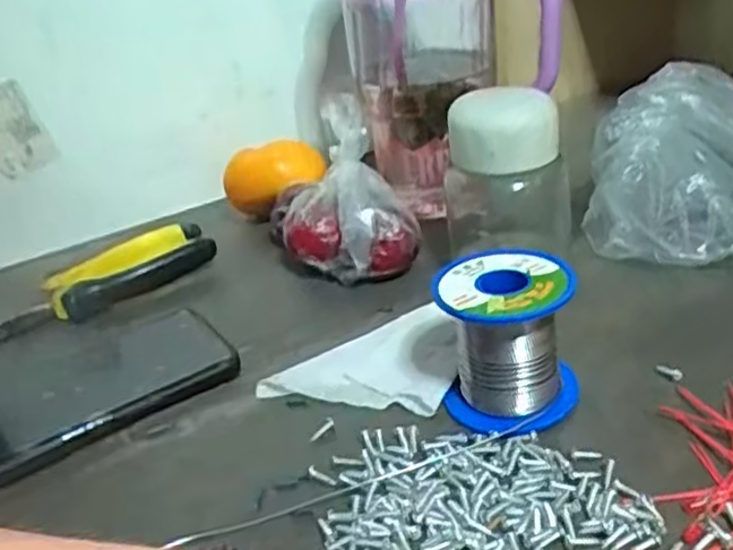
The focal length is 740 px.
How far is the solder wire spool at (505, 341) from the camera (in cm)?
34.9
